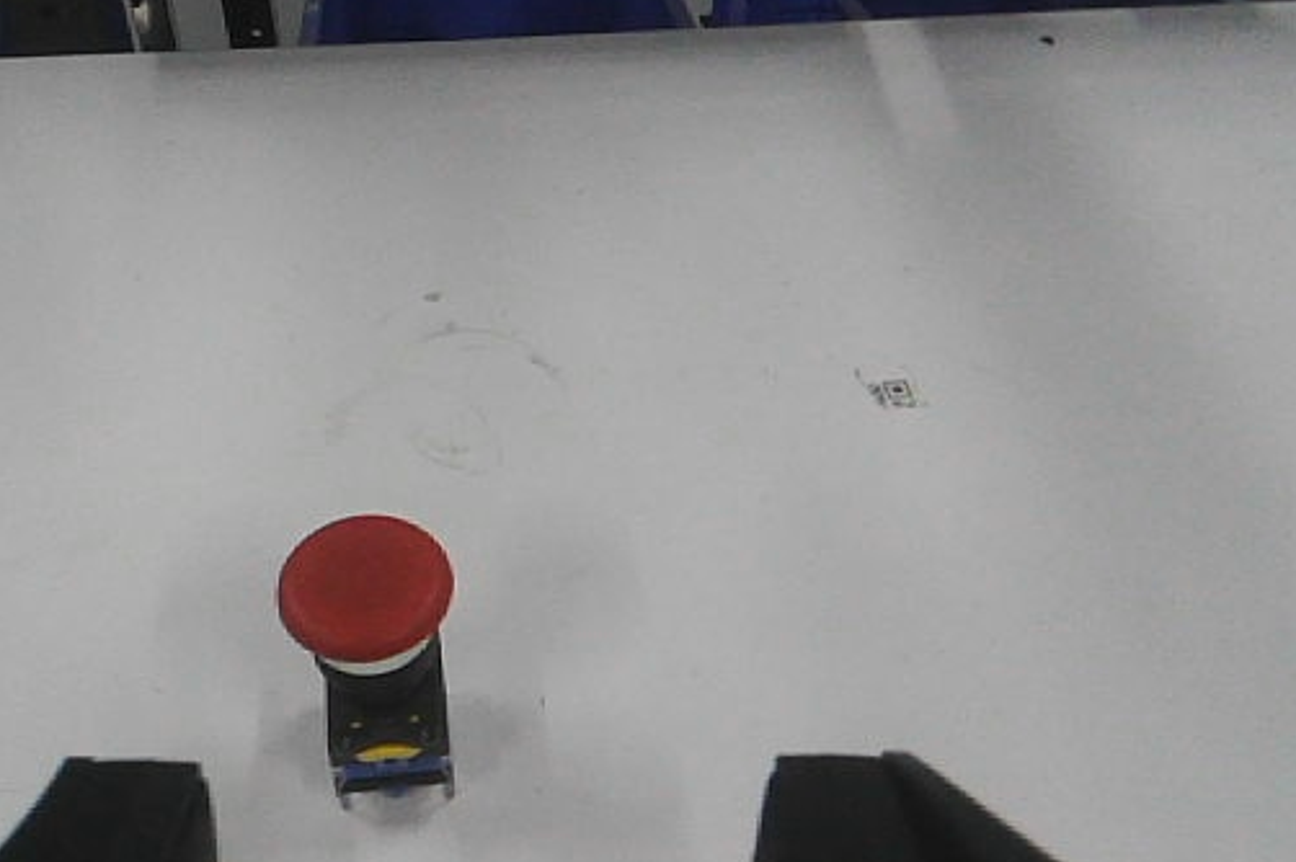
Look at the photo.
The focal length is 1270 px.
Check whether the width of the red button is under 7 centimeters.
Answer: yes
Camera-to-red button range?
Answer: about 27.4 centimeters
